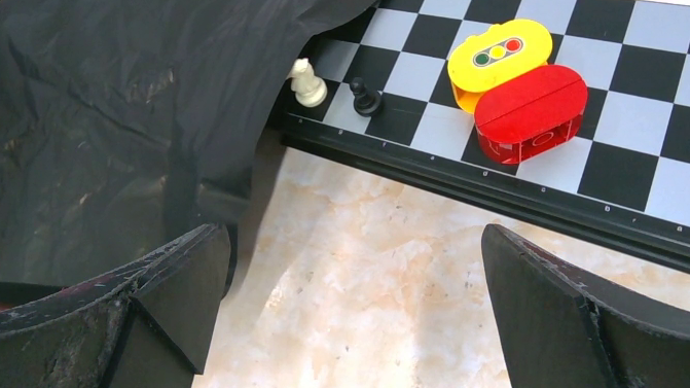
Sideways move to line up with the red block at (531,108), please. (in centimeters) Something like 10.0 cm right.
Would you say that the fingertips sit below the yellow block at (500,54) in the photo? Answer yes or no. Yes.
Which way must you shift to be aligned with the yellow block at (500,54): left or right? Right!
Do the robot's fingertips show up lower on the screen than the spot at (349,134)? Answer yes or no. Yes.
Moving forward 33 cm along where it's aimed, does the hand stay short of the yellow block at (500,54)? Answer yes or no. No
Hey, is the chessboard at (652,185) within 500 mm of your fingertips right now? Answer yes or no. Yes
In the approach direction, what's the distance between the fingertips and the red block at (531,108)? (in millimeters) Close to 110 mm.
